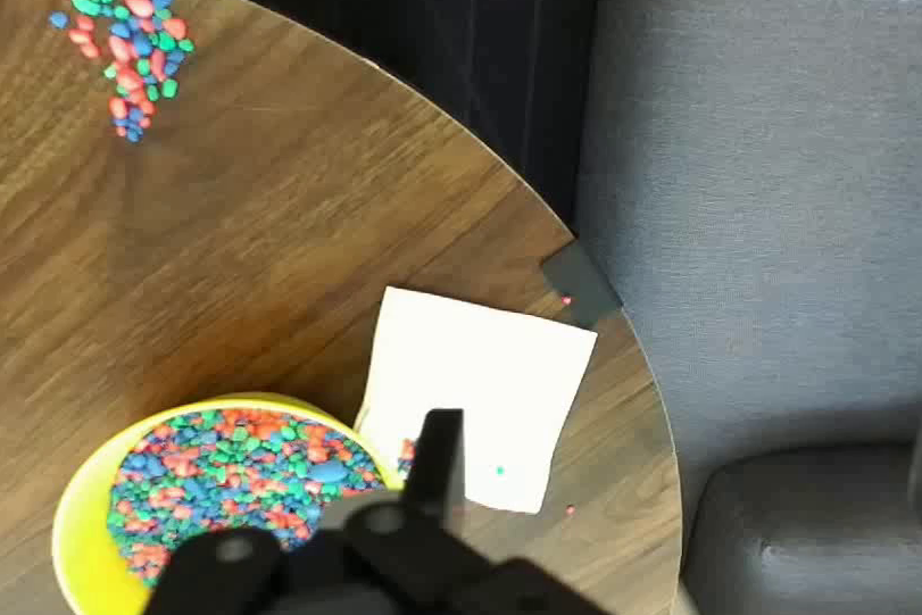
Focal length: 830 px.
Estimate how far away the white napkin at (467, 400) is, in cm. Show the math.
Real size ≈ 11.7 cm
Edges: (370, 376), (563, 424)
Apparent size = √((563 - 370)² + (424 - 376)²) = 199 px
Depth = focal length × real size / apparent size = 830 × 11.7 / 199 = 48.8 cm
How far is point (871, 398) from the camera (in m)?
1.337
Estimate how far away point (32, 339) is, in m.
0.421
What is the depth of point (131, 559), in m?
0.446
